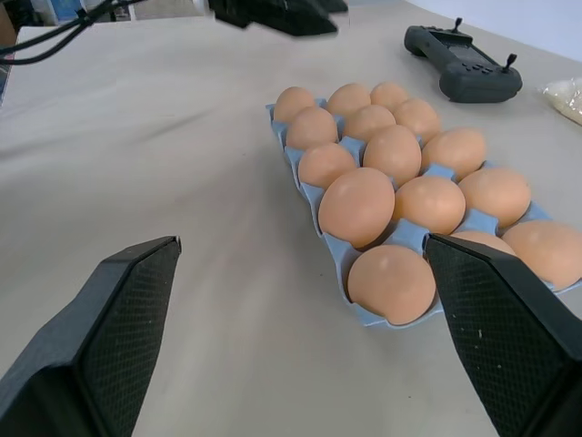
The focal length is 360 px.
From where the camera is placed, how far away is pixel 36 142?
32.1 cm

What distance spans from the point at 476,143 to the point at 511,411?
228mm

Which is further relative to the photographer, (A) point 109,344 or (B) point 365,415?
(B) point 365,415

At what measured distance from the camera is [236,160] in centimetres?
31.1

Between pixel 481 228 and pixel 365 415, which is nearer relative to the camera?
pixel 365 415

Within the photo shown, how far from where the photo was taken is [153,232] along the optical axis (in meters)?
0.24

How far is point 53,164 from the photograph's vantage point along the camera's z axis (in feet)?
0.98

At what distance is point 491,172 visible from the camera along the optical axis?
0.750 ft

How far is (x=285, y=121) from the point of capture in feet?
0.99

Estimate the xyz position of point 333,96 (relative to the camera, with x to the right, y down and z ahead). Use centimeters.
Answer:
(4.2, -10.8, 32.5)

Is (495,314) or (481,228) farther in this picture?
(481,228)

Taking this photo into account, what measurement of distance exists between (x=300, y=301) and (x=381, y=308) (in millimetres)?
52

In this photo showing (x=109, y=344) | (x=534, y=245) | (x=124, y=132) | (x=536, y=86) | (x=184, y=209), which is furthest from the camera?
(x=536, y=86)

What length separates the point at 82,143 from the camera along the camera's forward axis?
0.32m

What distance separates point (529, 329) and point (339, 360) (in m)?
0.13

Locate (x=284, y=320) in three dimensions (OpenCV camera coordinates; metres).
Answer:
(-0.001, 0.057, 0.194)

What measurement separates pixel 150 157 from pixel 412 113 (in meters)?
0.22

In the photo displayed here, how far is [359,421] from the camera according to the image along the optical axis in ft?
0.51

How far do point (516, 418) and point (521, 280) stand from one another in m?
0.03

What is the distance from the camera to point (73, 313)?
0.205ft

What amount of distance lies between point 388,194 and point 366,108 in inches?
4.24

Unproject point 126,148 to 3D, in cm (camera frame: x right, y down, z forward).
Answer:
(-14.2, -6.0, 31.8)

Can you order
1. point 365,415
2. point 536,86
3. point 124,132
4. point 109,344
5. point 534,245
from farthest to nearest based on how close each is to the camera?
point 536,86 > point 124,132 > point 534,245 > point 365,415 > point 109,344
